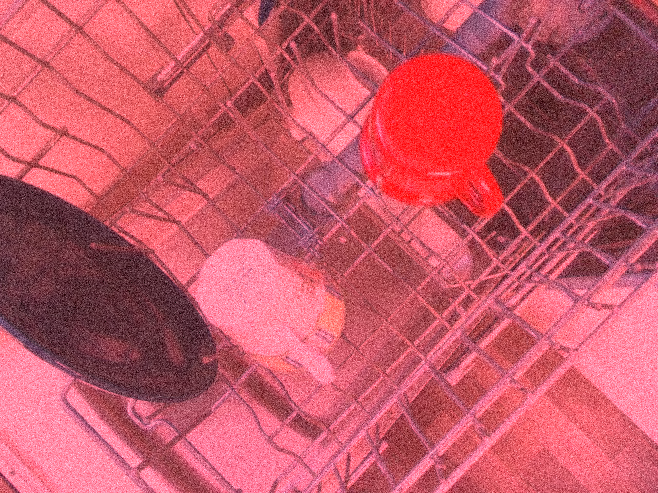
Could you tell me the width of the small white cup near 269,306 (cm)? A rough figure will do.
About 7 centimetres across.
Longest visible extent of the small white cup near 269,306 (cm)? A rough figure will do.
10 centimetres end to end.
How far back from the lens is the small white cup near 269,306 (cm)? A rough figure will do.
That's 38 centimetres.
